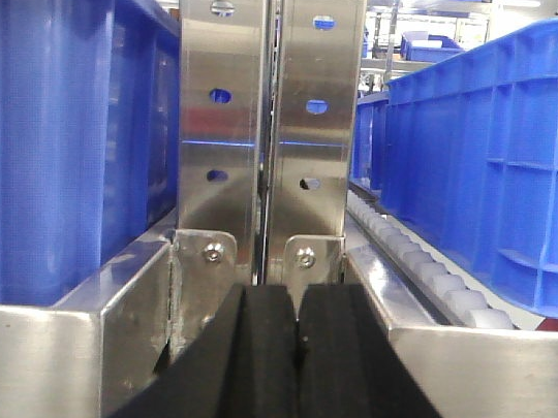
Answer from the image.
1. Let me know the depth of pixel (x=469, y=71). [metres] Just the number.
0.325
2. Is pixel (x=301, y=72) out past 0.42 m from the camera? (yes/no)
no
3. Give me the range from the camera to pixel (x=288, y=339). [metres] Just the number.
0.091
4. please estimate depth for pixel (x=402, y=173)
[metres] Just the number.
0.558
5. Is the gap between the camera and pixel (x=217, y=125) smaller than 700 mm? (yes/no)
yes
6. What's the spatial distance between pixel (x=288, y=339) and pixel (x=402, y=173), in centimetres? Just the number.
49.0
